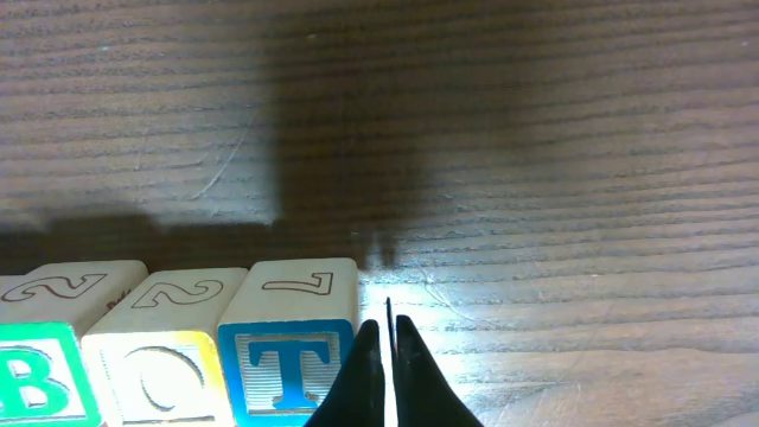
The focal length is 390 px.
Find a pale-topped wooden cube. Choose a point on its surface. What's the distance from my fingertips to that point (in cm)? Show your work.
Where the fingertips would meet: pixel (375, 353), depth ≈ 9.5 cm
Pale-topped wooden cube: pixel (148, 348), depth ≈ 8.3 cm
Forward = object depth - fingertip depth = 8.3 - 9.5 = -1.2 cm
Right of the fingertips ≈ -4.9 cm
Down from the fingertips ≈ -0.5 cm
Total distance = √(forward² + right² + down²) = √((-1.2)² + (-4.9)² + (-0.5)²) = 5.1 cm
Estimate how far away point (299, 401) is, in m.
0.09
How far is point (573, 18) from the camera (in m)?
0.09
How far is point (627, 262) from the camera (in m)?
0.11
